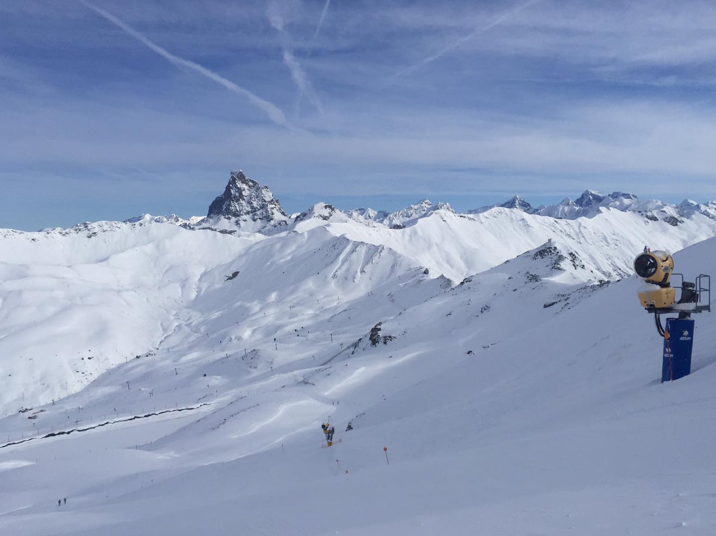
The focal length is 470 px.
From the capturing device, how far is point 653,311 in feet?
39.5

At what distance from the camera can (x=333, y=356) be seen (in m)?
75.3

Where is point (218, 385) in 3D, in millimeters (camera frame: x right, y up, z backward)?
(-22571, -18944, -76335)

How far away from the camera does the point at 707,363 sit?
500 inches

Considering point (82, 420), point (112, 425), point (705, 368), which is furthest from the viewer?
point (82, 420)

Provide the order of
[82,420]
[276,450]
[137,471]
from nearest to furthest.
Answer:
[276,450] < [137,471] < [82,420]

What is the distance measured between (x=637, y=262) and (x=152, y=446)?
1540 inches

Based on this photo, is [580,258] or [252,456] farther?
[580,258]

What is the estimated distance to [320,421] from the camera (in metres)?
35.4

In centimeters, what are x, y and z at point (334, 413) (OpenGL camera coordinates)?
(-182, -1143, -3684)

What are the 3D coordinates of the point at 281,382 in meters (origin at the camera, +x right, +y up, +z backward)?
(-10.33, -15.34, -63.36)

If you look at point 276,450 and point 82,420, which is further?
point 82,420

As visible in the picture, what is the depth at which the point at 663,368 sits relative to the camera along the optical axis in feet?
41.0

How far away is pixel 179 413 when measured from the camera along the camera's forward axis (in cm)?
5367

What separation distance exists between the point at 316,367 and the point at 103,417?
100 ft

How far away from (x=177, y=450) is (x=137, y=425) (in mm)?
20512

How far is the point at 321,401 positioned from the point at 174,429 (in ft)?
53.9

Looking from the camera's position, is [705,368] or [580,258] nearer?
[705,368]

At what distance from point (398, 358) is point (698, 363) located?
38637 mm

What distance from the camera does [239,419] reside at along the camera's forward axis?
36.4 m

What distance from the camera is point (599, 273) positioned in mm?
77044

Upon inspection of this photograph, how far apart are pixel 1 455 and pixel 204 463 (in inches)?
1226

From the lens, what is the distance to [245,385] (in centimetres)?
7171
